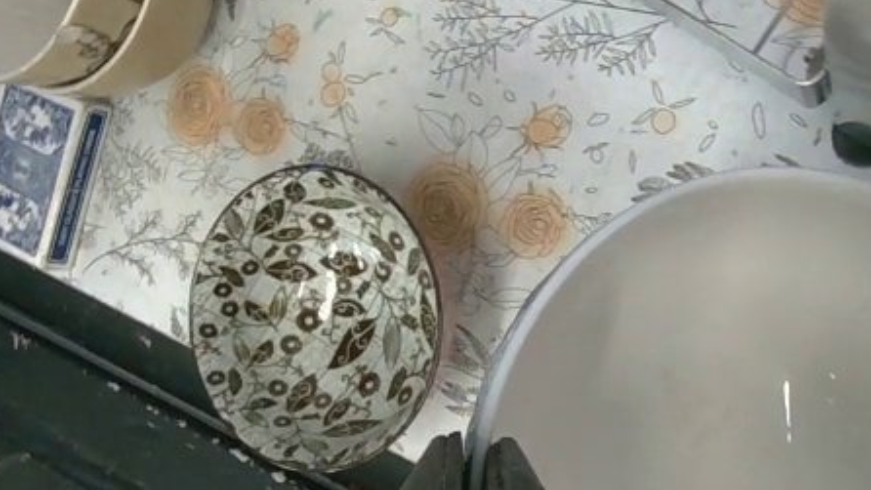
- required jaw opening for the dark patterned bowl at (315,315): 103 mm.
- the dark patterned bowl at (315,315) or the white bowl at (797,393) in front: The white bowl.
